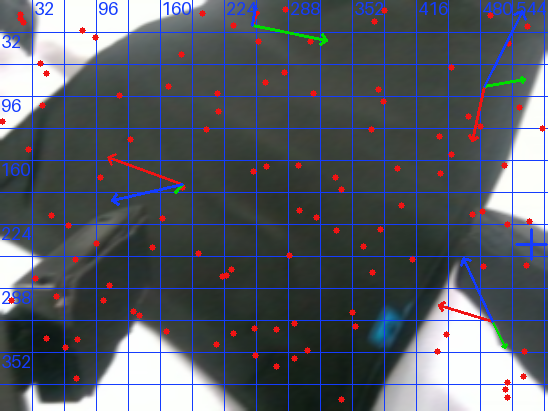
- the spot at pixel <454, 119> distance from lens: 17.4 centimetres
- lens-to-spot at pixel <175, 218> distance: 15.8 centimetres
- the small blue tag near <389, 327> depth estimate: 13.1 centimetres
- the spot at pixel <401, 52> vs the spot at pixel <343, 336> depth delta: 6.9 centimetres
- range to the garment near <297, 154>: 16.6 centimetres
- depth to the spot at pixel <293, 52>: 20.6 centimetres
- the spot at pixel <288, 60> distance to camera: 20.2 centimetres
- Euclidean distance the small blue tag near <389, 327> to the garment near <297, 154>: 8.0 centimetres
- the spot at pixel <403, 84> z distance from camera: 18.7 centimetres
